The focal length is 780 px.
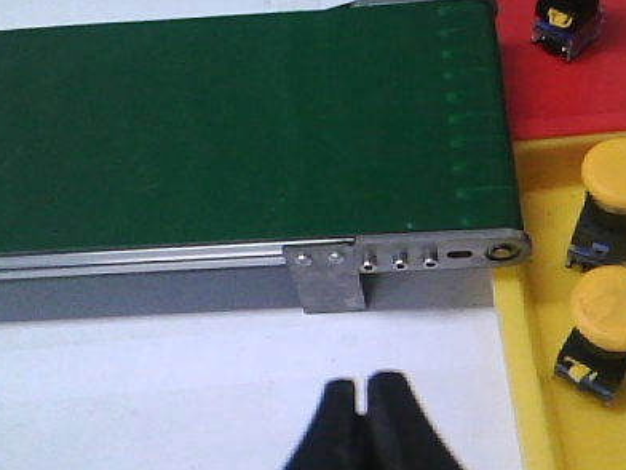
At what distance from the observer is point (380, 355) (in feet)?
1.325

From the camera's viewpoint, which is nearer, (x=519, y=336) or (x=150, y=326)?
(x=519, y=336)

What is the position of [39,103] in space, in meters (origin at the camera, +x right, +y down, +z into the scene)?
(-0.144, -0.070, 0.427)

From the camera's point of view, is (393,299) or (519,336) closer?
(519,336)

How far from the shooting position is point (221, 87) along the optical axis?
0.417 m

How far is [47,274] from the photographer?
385mm

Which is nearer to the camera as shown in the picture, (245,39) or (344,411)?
(344,411)

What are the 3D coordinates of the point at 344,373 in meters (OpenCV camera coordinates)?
(0.016, 0.070, 0.402)

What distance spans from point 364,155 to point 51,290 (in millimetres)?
197

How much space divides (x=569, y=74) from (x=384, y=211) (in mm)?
190

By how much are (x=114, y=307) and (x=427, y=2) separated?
24.0 centimetres

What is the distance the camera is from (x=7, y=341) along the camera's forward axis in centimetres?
43.9

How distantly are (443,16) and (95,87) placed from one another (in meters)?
0.190

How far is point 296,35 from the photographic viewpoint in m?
0.429

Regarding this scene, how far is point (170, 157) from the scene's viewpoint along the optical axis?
396mm

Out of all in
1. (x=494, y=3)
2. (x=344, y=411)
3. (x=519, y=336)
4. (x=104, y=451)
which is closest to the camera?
(x=344, y=411)

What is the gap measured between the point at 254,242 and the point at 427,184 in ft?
0.279

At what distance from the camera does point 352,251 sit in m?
0.361

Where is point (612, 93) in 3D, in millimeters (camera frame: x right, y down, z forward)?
(180, -85, 464)

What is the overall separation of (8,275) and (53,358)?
6.3cm

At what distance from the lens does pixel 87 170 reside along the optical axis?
1.309ft

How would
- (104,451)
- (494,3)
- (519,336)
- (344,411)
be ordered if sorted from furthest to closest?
(494,3) → (104,451) → (519,336) → (344,411)

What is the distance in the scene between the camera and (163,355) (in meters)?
0.422
